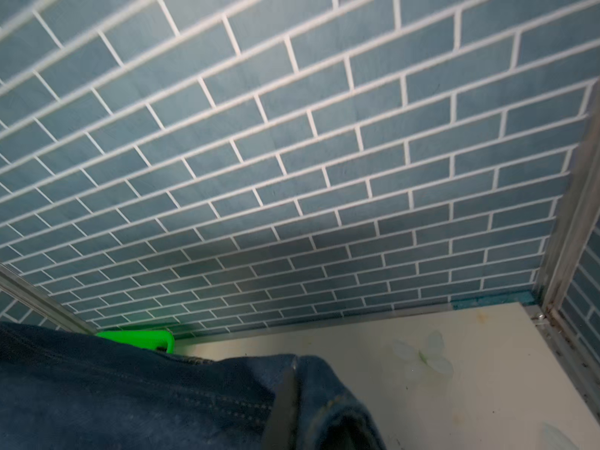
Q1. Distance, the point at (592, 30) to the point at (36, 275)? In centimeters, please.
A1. 111.6 centimeters

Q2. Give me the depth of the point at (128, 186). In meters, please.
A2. 0.471 meters

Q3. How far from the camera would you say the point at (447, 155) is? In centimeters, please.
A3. 38.2 centimeters

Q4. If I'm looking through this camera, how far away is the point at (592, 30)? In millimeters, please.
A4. 288 millimeters

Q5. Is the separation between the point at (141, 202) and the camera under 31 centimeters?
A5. no

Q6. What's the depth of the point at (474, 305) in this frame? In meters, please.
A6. 0.557 meters

